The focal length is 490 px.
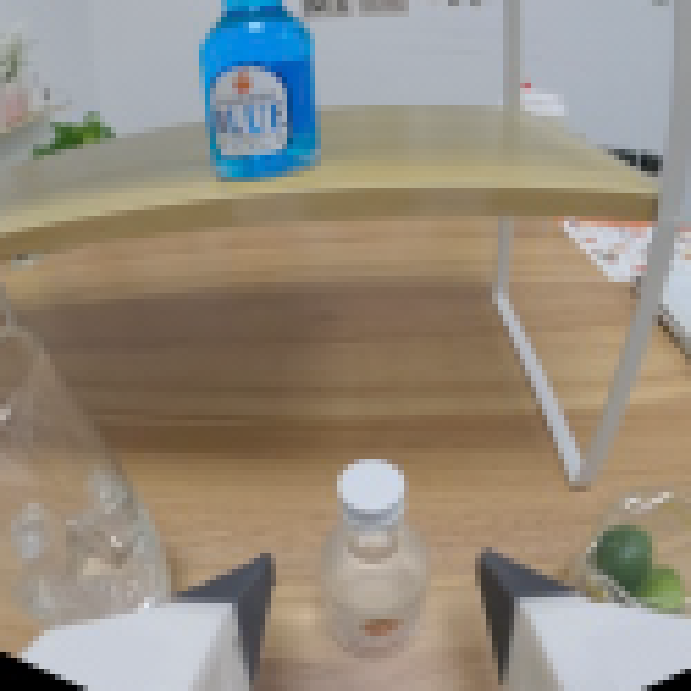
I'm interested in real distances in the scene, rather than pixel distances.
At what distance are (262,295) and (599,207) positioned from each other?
1.049ft

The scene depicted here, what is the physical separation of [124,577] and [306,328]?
25.4 cm

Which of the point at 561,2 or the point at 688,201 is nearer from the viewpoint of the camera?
the point at 561,2

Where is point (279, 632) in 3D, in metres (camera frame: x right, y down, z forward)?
(-0.029, 0.123, 0.180)

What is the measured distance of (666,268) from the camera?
148mm

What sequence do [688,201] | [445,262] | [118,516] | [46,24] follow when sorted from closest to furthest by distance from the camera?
1. [118,516]
2. [445,262]
3. [46,24]
4. [688,201]

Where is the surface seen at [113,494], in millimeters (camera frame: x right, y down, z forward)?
(-76, 49, 140)

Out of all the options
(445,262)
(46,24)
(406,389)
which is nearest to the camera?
(406,389)

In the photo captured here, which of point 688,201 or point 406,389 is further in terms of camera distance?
point 688,201

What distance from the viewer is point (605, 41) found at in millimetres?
1518

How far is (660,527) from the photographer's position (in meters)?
0.16

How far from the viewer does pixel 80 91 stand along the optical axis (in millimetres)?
1570

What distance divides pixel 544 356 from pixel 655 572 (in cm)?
20.2

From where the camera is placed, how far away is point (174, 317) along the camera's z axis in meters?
0.40

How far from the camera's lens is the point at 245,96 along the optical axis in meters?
0.14

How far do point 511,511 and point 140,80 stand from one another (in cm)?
211.9

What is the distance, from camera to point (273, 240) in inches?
20.62

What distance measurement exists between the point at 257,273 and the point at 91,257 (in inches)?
9.88

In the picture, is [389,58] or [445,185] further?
[389,58]

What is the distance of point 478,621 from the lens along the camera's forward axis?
0.18 metres

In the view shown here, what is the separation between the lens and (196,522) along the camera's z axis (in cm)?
23.0

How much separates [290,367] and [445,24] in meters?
1.81

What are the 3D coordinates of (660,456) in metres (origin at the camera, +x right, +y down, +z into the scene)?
(0.184, 0.067, 0.236)
